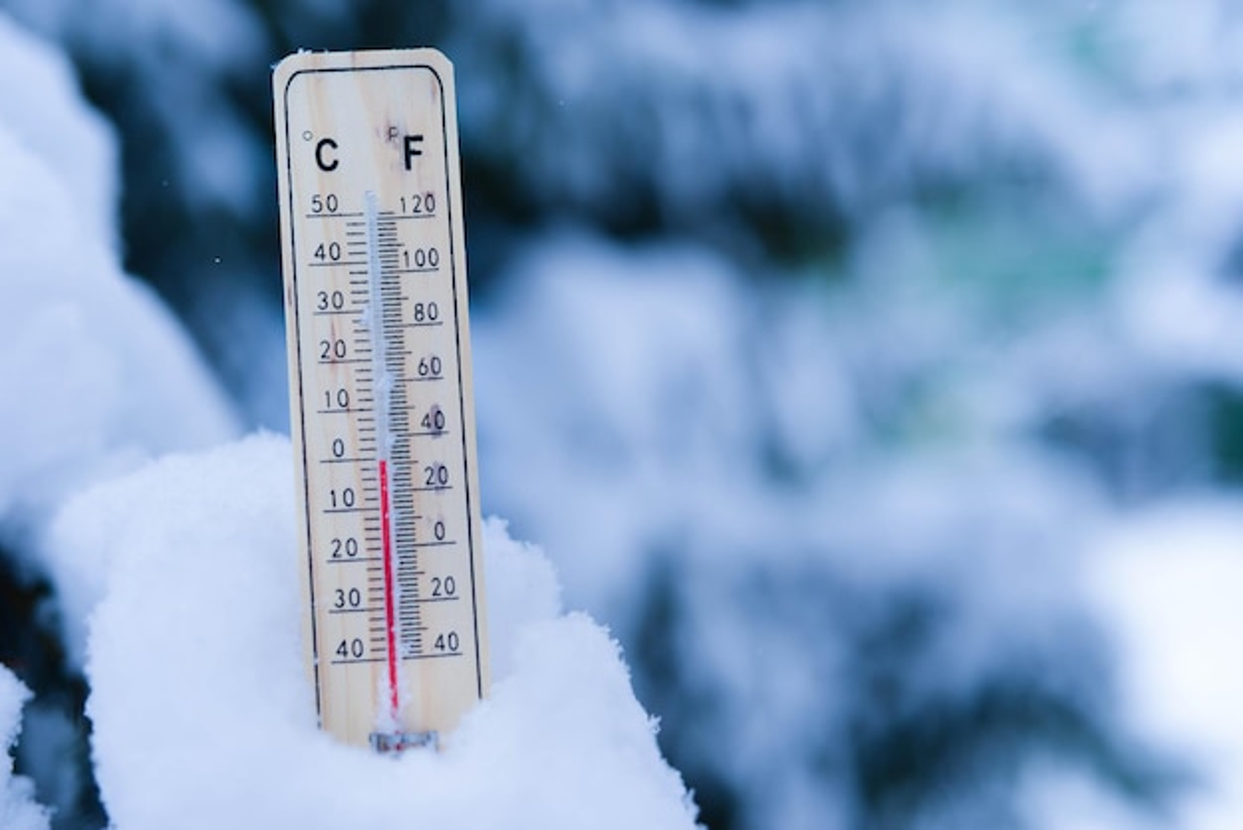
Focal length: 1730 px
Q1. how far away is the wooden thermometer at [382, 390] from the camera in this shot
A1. 46.1 centimeters

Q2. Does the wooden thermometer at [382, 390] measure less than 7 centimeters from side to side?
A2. yes

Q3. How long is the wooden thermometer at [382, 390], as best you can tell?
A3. 18.5 centimeters

